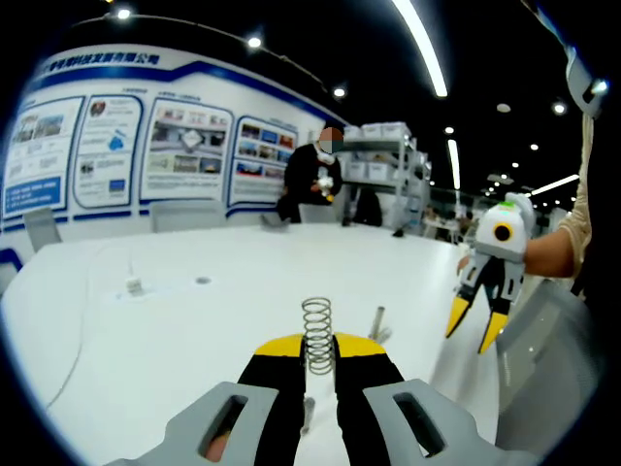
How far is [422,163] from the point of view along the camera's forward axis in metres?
2.859

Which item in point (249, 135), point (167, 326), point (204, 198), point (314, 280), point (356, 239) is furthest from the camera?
point (249, 135)

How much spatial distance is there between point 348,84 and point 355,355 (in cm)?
371.8

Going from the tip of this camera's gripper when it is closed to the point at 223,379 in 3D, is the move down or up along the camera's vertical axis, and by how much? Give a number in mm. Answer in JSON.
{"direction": "down", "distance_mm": 108}

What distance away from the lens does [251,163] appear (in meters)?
2.250

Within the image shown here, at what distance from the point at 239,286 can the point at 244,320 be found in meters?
0.131

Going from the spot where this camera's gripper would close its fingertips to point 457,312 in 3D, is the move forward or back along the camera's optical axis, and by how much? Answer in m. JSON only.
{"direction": "forward", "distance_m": 0.061}

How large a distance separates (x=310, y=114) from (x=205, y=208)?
2495mm

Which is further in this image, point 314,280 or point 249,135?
point 249,135

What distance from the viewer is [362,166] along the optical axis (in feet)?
8.373

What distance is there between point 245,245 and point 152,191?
149.8 cm

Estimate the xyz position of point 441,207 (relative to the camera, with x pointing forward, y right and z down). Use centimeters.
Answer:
(489.9, 352.4, -84.5)

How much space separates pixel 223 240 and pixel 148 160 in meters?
1.474

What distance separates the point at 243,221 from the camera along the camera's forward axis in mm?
2353

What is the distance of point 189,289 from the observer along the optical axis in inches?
14.56

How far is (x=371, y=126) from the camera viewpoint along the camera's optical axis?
2371 millimetres

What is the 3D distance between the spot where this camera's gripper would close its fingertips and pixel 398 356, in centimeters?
21.9

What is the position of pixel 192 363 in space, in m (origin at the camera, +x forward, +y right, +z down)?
(0.192, -0.153, 0.159)

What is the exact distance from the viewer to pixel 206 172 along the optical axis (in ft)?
6.091

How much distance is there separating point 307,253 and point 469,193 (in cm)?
578.0

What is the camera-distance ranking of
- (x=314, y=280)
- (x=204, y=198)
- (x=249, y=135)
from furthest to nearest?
1. (x=249, y=135)
2. (x=204, y=198)
3. (x=314, y=280)

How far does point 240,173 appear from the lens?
7.110 feet

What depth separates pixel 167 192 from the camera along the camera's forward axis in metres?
1.588

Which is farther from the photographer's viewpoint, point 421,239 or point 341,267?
point 421,239

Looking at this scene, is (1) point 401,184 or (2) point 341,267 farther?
(1) point 401,184

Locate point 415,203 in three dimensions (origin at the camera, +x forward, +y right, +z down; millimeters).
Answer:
(3450, 1884, -635)

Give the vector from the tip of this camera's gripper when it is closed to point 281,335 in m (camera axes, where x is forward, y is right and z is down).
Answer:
(0.176, -0.053, 0.092)
